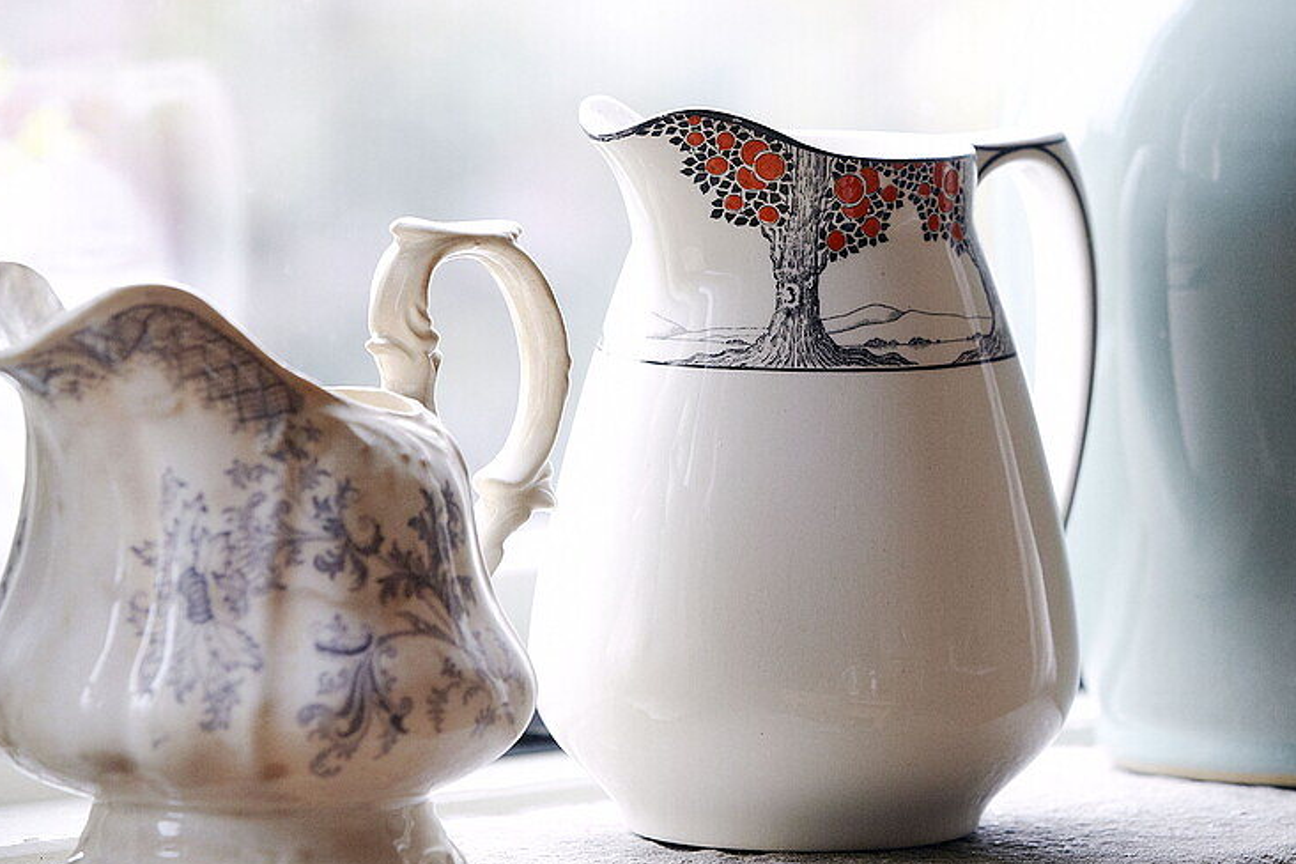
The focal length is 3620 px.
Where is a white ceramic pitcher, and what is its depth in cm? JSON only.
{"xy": [813, 489], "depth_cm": 78.4}
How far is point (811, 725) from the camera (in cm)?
78.4
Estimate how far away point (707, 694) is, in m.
0.784
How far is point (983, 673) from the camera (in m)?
0.794
